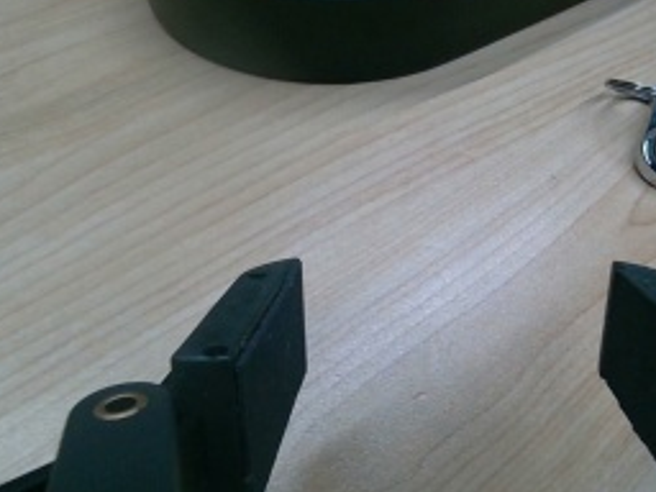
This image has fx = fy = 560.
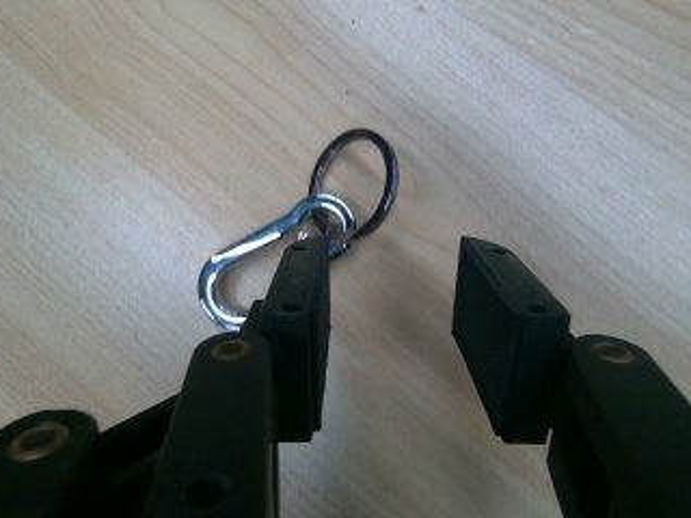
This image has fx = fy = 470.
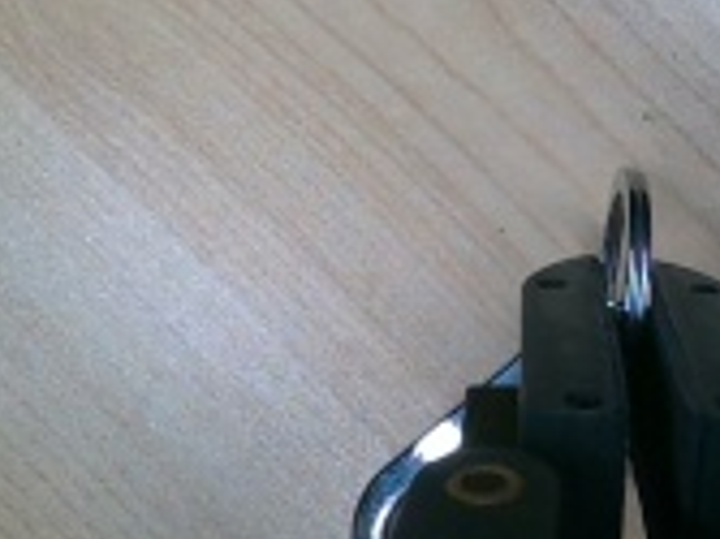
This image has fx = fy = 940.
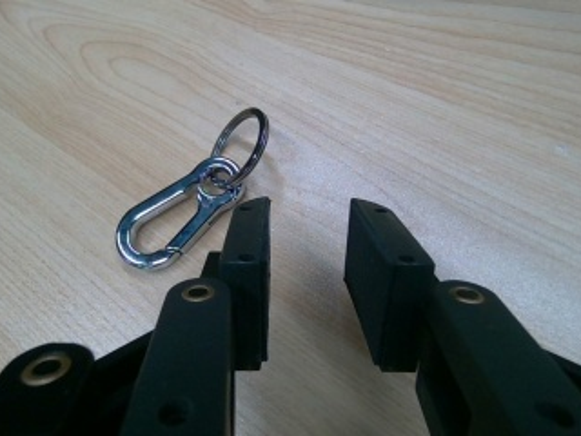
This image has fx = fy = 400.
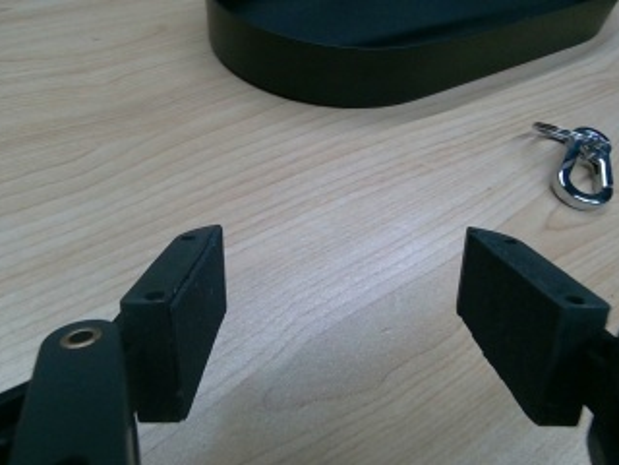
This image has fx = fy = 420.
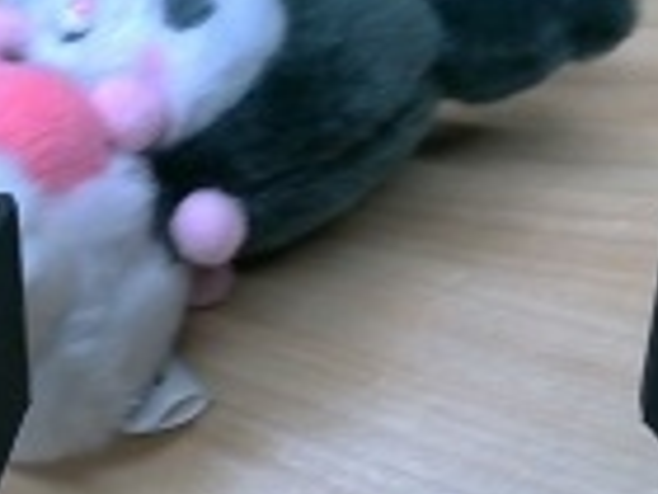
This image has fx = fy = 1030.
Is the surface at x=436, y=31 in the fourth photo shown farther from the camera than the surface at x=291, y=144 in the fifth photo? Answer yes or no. no
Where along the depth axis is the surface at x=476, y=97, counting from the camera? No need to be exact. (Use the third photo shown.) 12 cm
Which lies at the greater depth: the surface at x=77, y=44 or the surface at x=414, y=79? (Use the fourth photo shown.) the surface at x=77, y=44
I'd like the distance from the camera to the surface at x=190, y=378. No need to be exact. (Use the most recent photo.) 15 cm
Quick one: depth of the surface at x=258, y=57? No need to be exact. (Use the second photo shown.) 14 cm
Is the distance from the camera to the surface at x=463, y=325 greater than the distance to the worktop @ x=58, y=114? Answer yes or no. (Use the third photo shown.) no
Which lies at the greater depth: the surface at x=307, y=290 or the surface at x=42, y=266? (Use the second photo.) the surface at x=42, y=266
